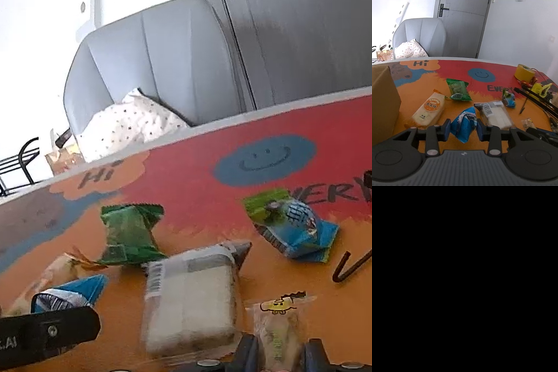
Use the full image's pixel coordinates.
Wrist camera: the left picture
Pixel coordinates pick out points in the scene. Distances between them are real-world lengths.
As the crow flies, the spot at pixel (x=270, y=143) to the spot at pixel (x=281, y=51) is 155.2 centimetres.
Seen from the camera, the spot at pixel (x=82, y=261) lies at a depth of 29.2 centimetres.
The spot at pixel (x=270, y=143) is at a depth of 39.7 centimetres.
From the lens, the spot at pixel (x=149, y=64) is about 106.2 centimetres away.
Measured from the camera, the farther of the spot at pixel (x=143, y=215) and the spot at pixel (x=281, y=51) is the spot at pixel (x=281, y=51).
